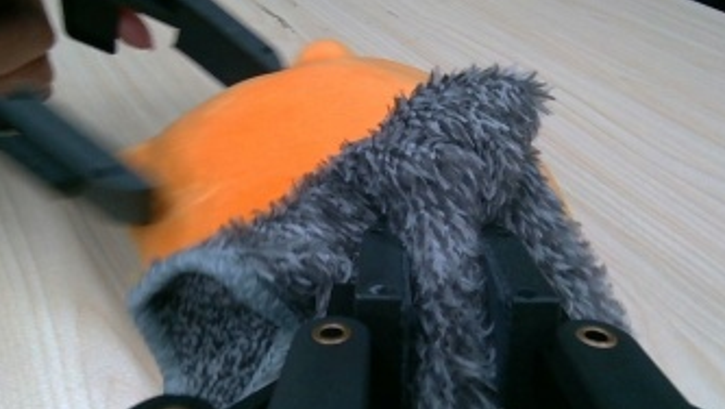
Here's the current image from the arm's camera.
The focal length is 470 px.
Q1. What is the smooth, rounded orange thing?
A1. A plush toy, by its look

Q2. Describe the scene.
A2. A black gripper in the foreground is holding a shaggy grey cloth draped over a rounded orange object. Another pair of black gripper fingers reaches in from the upper left, with part of a hand visible behind them. Everything is on a pale wood-grain surface.

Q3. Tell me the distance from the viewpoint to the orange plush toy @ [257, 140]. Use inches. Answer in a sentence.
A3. I'd say 4.9 inches.

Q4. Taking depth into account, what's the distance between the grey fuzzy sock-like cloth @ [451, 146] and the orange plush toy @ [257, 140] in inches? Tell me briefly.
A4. approx 2.2 inches

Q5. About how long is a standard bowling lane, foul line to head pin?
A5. About 18 metres (60 feet)

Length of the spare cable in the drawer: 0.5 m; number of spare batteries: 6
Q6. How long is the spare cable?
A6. The spare cable is 0.5 m long.

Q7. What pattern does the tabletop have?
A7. Light wood grain

